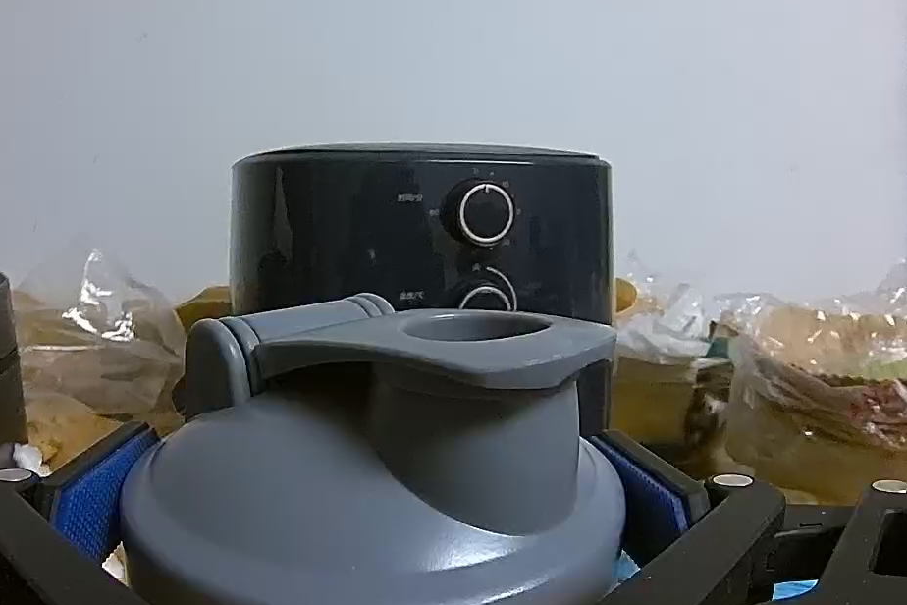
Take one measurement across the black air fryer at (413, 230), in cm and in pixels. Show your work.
Actual span ≈ 24.6 cm
Edges: (232, 225), (610, 236)
Apparent span = sqrt((610 - 232)^2 + (236 - 225)^2) = 378 px
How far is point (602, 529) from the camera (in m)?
0.10
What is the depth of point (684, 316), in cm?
61.6
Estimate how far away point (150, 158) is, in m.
0.79
